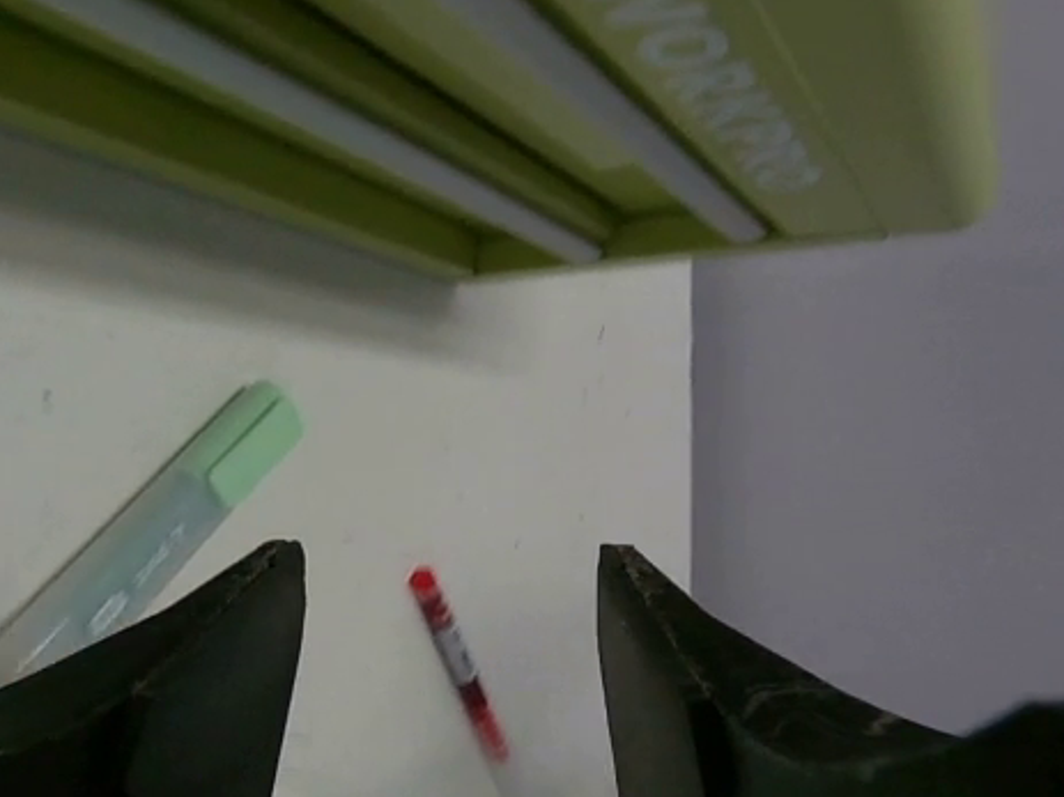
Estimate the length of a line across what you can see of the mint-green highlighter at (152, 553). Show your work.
Physical span ≈ 2.2 cm
Edge pixels: (117, 517), (173, 574)
Apparent span = √((173 − 117)² + (574 − 517)²) = 80 px
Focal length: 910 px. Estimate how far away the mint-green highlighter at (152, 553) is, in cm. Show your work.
Depth = focal length × physical span / apparent span = 910 × 2.2 / 80 = 25.0 cm
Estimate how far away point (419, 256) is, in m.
0.348
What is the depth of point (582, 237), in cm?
33.3
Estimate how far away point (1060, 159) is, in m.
0.594
